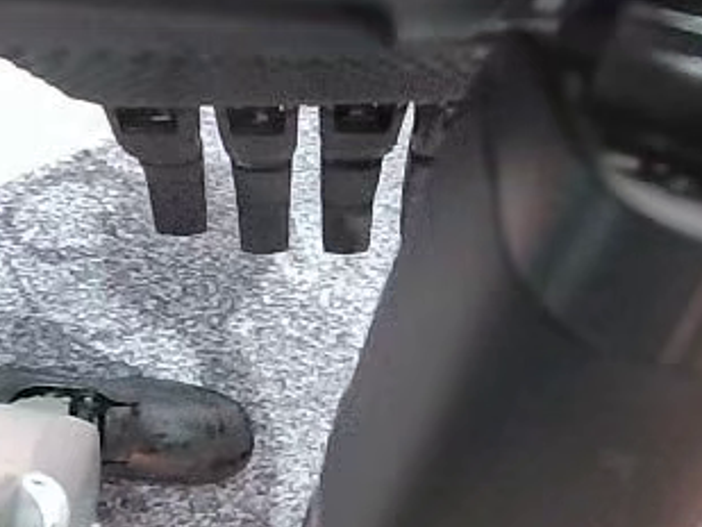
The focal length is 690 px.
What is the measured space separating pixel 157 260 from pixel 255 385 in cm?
11.2

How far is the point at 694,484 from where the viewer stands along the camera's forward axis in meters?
0.07

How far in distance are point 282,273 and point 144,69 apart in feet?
1.37

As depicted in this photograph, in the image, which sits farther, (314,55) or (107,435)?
(107,435)

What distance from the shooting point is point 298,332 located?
492 millimetres

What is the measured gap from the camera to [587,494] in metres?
0.07

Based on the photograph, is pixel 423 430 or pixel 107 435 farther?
pixel 107 435

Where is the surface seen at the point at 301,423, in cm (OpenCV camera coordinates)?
(-3.5, 11.3, 48.5)

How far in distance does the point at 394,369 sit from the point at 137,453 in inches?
14.89

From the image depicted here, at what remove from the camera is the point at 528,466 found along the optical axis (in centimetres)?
7.0

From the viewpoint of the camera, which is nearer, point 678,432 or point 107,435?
point 678,432

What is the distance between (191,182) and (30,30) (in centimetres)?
8.7

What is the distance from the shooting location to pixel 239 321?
0.48 meters

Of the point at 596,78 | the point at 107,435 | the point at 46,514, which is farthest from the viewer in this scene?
the point at 107,435

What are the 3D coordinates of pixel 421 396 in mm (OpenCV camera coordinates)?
(7, 14, 73)

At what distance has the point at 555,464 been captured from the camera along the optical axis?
6.9 centimetres

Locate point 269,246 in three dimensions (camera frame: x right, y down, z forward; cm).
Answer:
(-2.3, -0.5, 19.5)

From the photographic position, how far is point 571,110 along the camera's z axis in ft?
0.19

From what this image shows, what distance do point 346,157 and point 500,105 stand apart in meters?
0.10

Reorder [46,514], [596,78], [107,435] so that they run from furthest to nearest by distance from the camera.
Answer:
[107,435], [46,514], [596,78]

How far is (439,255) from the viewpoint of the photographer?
0.07 meters

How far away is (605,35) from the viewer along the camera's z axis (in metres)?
0.06

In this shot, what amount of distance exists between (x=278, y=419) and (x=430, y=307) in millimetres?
427
